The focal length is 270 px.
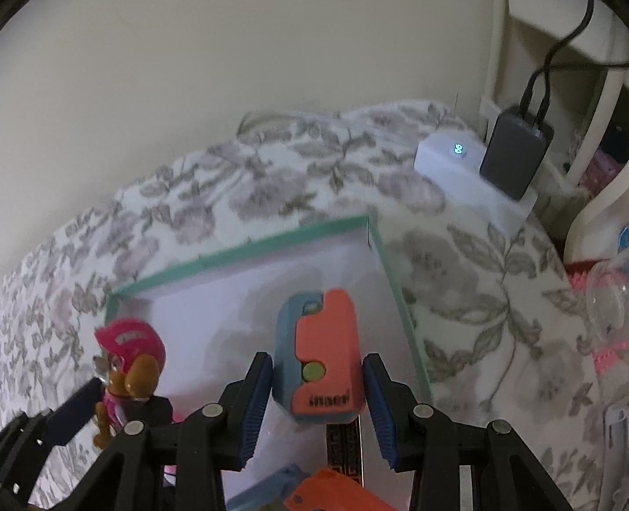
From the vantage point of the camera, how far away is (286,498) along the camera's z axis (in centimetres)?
9.3

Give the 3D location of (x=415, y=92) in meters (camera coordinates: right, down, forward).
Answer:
(0.146, -0.245, 0.330)

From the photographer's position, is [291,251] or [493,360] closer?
[493,360]

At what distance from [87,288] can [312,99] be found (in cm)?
37.9

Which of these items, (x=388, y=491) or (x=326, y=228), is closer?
(x=388, y=491)

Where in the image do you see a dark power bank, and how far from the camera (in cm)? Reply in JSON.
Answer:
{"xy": [514, 153], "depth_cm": 14.5}

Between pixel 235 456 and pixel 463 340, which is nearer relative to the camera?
pixel 235 456

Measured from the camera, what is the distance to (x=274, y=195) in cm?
25.0

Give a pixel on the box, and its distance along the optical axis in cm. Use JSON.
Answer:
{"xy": [243, 249], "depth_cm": 19.0}

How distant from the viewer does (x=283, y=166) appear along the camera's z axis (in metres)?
0.271

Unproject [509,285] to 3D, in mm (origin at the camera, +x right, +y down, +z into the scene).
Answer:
(149, 19, 168)

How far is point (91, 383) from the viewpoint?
104 millimetres

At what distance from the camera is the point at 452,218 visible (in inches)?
8.14

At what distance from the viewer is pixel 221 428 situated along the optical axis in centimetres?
6.7

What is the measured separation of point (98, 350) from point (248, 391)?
231 mm

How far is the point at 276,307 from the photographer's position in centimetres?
18.7

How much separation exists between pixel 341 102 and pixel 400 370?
34.7 cm

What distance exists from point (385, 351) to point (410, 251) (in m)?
0.079

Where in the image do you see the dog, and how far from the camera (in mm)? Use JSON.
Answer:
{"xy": [132, 366], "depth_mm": 96}

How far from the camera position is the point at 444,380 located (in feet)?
0.473
